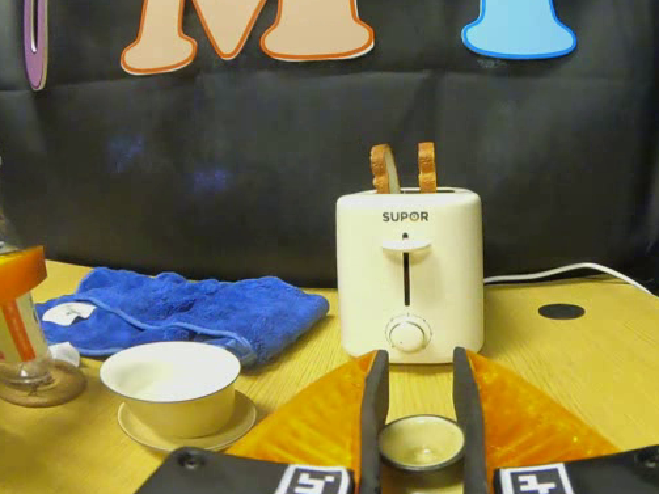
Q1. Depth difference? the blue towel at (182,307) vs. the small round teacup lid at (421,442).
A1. 35.3 centimetres

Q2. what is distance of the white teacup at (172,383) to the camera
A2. 25.3 centimetres

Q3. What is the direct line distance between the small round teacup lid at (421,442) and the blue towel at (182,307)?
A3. 39.9 centimetres

